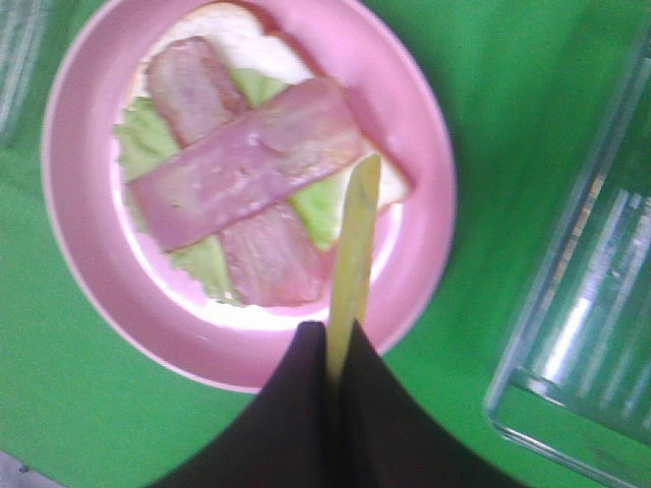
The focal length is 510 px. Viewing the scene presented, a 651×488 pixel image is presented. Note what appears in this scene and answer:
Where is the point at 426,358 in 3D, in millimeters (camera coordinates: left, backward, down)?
(-51, -257, 67)

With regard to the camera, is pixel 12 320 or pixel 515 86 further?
pixel 12 320

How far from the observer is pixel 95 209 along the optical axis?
0.928 ft

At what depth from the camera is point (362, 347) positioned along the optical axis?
0.102m

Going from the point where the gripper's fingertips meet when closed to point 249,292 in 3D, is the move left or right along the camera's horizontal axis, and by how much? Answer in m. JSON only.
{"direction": "left", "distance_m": 0.038}

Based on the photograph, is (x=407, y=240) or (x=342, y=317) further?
(x=407, y=240)

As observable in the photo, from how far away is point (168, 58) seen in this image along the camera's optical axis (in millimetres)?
243

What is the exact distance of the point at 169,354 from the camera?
264 millimetres

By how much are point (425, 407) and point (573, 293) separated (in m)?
0.092

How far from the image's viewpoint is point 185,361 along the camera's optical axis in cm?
26.2

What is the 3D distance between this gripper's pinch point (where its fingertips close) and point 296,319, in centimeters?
14.4

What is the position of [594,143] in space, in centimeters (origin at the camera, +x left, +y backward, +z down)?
(-12.2, -23.4, -3.8)

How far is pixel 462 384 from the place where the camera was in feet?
0.838

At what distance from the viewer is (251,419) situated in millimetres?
77

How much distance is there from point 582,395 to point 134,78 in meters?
0.271

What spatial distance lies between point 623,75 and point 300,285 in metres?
0.174

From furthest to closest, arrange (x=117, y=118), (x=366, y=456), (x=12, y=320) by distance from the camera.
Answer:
(x=12, y=320), (x=117, y=118), (x=366, y=456)

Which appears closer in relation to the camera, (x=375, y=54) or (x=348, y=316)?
(x=348, y=316)

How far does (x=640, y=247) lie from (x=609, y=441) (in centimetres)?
9.4

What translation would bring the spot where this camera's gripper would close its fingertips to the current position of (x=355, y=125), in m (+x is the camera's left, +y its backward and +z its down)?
(-0.013, -0.103, -0.075)

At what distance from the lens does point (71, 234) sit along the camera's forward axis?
27.5 cm

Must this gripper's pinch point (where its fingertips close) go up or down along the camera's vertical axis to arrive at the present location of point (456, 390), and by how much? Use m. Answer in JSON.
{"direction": "down", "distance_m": 0.051}

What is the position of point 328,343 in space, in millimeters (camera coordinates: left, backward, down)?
(0, -106, 24)

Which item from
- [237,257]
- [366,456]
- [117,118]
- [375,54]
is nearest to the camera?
[366,456]

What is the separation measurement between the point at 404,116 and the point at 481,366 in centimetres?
12.8

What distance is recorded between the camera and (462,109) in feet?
0.788
